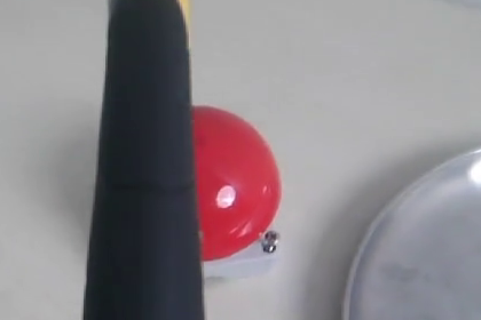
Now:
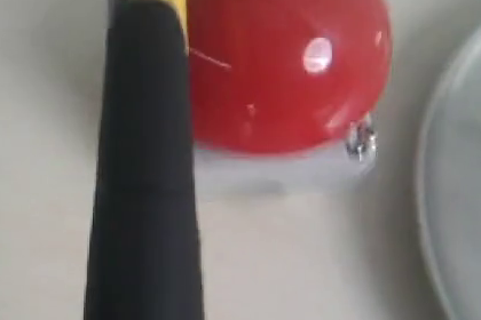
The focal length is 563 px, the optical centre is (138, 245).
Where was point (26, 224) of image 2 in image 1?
[63, 314]
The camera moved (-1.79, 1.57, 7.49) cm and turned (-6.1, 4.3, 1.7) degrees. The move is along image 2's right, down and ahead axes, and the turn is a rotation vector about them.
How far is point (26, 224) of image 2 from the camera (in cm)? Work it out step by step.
Same point in image 1: (63, 314)
Lens distortion: small
Corrected for the turn = (63, 314) rotated by (6.1, -4.3, -1.7) degrees = (21, 257)
Disparity in y = 257 - 224 = 33 px
Pixels from centre = 257 - 245 = 12 px
Depth = (focal length * move down - pixels from centre * move ahead) / disparity = (563 * 1.57 - 12 * 7.49) / 33 = (883.91 - 89.88) / 33 = 794.03 / 33 = 24.1 cm
